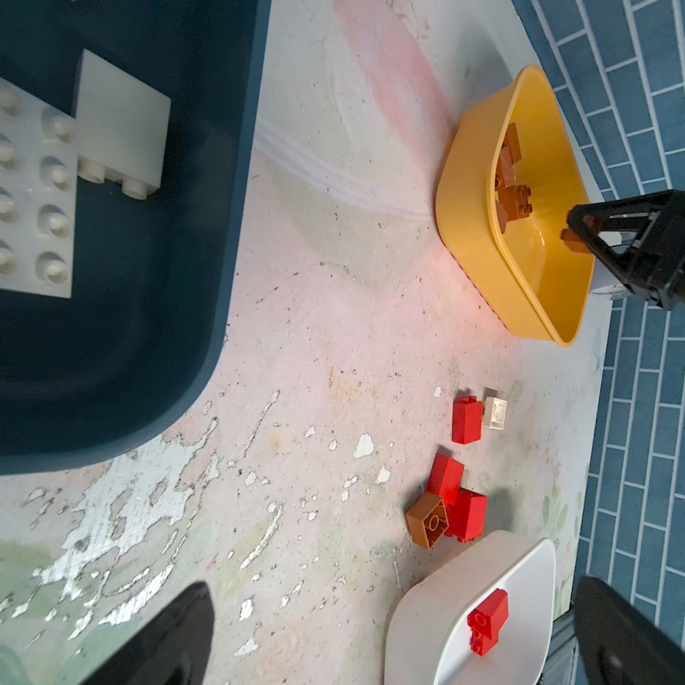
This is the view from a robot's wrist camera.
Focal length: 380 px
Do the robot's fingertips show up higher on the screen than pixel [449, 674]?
Yes.
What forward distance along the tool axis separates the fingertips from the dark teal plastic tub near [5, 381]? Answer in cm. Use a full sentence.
To be level with the dark teal plastic tub near [5, 381], the gripper must still advance 7.1 cm.
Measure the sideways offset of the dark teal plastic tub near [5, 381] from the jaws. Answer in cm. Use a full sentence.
The side-to-side move that centers the gripper on the dark teal plastic tub near [5, 381] is 15.4 cm to the left.
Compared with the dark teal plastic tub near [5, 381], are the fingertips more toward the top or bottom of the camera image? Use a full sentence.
The fingertips are nearer the bottom of the camera image than the dark teal plastic tub near [5, 381].
